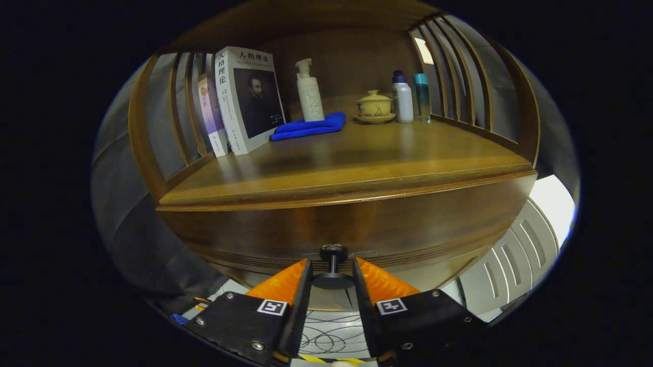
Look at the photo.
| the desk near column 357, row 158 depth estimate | 15.2 centimetres |
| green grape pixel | no green grape visible |
